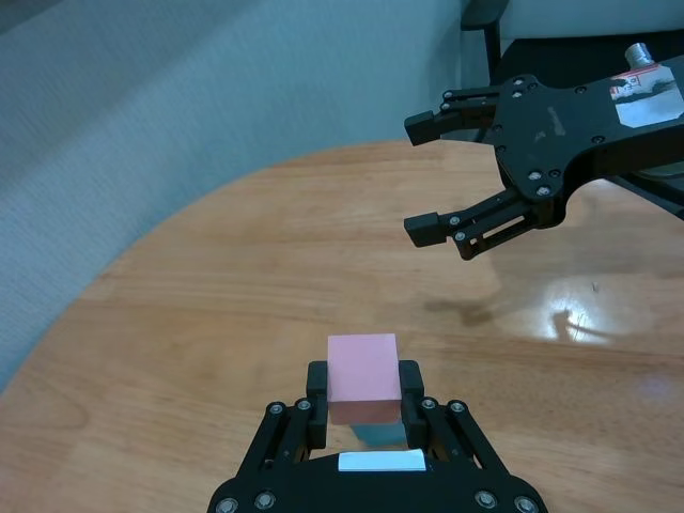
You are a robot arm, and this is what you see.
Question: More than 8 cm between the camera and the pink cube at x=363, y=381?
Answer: Yes

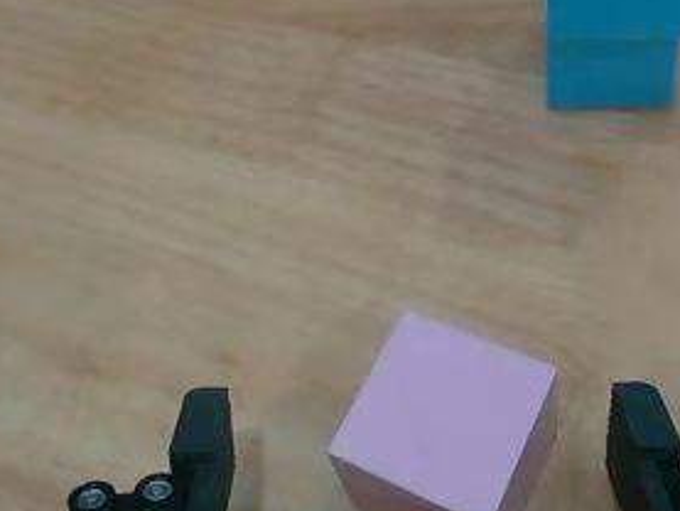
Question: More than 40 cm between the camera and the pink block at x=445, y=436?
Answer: No

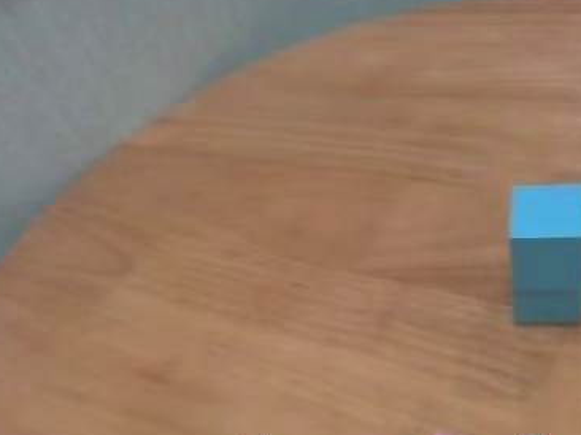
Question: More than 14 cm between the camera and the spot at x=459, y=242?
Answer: Yes

